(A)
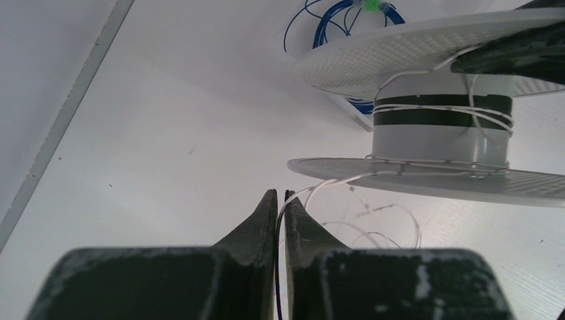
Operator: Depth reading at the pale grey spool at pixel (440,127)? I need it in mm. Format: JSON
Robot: {"answer_mm": 159}
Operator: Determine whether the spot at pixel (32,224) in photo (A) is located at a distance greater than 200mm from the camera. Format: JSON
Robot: {"answer": true}
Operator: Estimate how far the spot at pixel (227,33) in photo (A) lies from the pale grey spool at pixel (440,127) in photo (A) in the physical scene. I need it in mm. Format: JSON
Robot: {"answer_mm": 319}
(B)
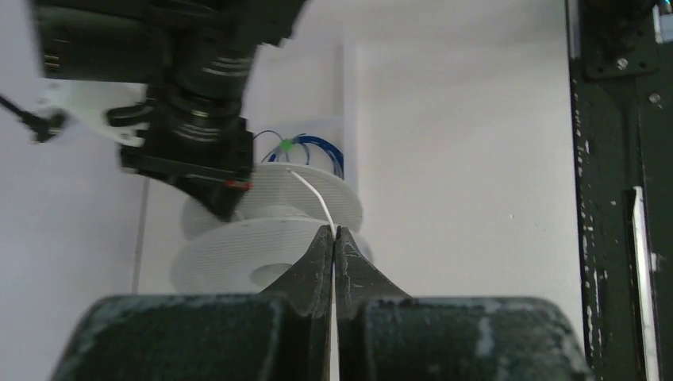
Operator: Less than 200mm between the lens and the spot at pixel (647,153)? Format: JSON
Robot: {"answer": false}
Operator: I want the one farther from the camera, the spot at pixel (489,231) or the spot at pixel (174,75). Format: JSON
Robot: {"answer": "spot at pixel (489,231)"}
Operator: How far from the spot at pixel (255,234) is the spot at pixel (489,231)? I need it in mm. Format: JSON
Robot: {"answer_mm": 306}
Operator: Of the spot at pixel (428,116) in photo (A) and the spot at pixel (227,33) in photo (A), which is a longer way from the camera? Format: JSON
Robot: {"answer": "spot at pixel (227,33) in photo (A)"}
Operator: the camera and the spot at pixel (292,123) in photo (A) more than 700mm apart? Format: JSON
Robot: {"answer": false}
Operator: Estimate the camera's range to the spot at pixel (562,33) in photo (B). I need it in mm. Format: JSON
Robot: {"answer_mm": 441}
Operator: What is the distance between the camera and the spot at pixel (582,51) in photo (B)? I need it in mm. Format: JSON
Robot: {"answer_mm": 426}
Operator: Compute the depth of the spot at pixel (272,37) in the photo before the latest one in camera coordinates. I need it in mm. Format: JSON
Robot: {"answer_mm": 381}
